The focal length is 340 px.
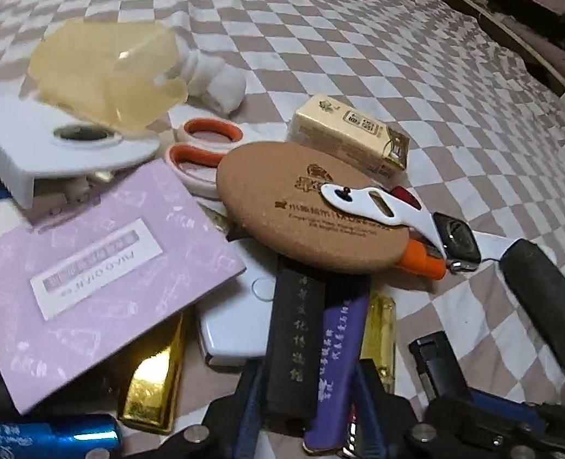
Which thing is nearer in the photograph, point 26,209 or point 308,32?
point 26,209

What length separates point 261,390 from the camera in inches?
3.95

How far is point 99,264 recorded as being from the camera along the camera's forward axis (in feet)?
0.339

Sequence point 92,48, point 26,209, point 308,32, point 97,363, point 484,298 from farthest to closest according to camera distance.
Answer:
point 308,32
point 484,298
point 92,48
point 26,209
point 97,363

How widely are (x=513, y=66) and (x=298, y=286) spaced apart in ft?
3.487

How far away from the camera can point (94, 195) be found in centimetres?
11.9

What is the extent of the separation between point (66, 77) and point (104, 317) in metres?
0.137

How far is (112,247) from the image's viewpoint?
0.109 meters

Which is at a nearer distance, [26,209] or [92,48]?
[26,209]

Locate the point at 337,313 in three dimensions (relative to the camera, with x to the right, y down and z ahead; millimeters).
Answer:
(23, 35, 136)

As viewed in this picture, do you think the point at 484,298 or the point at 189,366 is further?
the point at 484,298

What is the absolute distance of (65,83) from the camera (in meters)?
0.143

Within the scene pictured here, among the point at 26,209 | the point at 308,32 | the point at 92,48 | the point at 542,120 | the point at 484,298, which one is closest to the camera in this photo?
the point at 26,209

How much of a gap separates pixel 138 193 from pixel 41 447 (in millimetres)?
103

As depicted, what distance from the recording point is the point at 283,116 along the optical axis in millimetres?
232

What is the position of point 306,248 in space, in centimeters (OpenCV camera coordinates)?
(0.9, 0.7, 12.4)

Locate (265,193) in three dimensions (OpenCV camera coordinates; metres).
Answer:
(-0.007, -0.015, 0.141)

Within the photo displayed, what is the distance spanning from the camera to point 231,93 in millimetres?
206

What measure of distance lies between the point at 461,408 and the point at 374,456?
0.230ft

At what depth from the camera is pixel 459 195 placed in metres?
0.241

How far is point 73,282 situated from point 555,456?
176 mm

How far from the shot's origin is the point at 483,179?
273 mm

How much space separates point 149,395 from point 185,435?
0.039 meters
